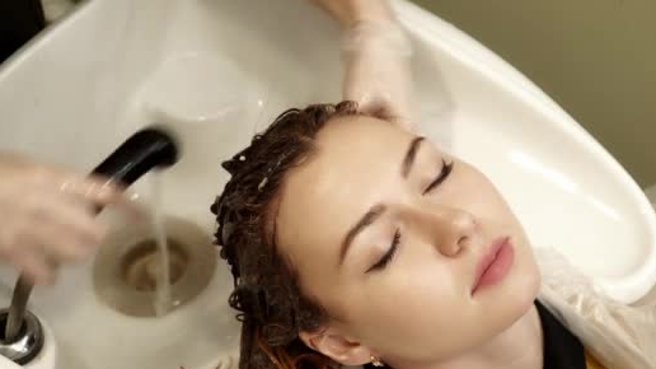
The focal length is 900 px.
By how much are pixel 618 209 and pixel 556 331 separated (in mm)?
137

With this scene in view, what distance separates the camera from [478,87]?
0.89 meters

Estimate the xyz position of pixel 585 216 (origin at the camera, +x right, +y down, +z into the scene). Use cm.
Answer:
(25, 3, 87)

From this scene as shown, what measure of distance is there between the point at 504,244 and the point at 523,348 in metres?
0.14

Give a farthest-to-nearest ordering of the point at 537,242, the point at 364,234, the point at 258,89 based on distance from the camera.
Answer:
the point at 258,89 > the point at 537,242 > the point at 364,234

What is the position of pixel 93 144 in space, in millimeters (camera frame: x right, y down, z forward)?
(-249, -42, 954)

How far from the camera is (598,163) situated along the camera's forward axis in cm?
87

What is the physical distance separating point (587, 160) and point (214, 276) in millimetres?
410

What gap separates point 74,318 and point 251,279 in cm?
26

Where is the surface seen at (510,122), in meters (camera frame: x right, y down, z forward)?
(0.18, -0.06, 0.90)

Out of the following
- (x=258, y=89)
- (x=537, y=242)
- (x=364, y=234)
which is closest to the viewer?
(x=364, y=234)

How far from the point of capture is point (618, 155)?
45.7 inches

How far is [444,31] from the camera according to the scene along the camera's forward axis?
0.91 meters

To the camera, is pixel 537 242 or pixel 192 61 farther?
pixel 192 61

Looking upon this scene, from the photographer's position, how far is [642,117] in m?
1.09

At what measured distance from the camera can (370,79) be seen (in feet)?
2.80

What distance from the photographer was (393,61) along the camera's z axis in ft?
2.83

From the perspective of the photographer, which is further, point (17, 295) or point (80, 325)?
point (80, 325)

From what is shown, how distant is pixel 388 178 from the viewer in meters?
0.71

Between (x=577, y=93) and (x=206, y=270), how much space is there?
505 millimetres

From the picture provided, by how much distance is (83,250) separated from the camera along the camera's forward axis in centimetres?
60

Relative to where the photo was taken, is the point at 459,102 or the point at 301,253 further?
the point at 459,102

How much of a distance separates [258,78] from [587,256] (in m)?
0.41
